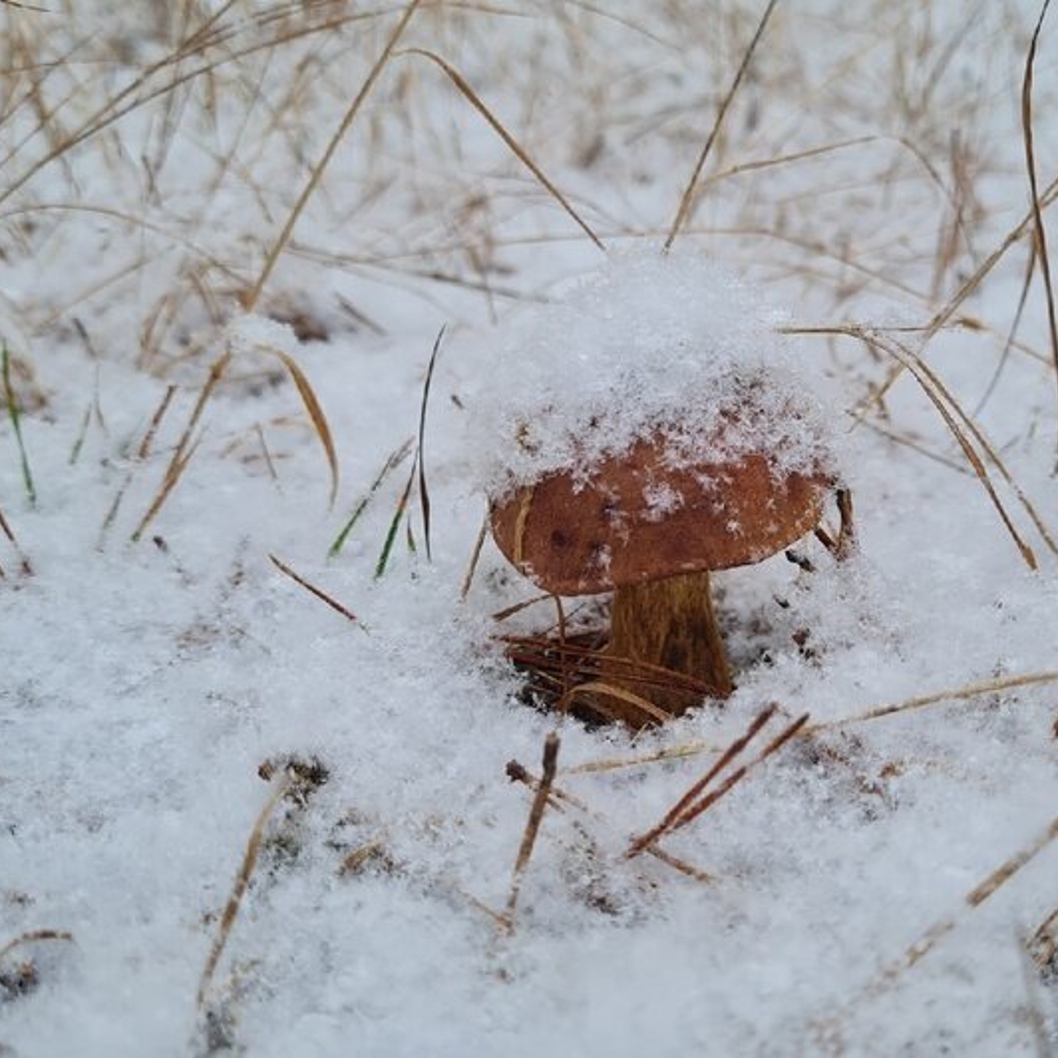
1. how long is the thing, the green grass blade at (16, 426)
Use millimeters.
35 millimeters
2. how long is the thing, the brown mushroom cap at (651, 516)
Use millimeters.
57 millimeters
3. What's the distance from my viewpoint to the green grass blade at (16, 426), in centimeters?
28.0 centimeters
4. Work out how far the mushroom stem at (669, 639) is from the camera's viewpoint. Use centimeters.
26.0 centimeters
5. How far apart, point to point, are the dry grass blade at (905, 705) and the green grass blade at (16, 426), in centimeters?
20.1 centimeters
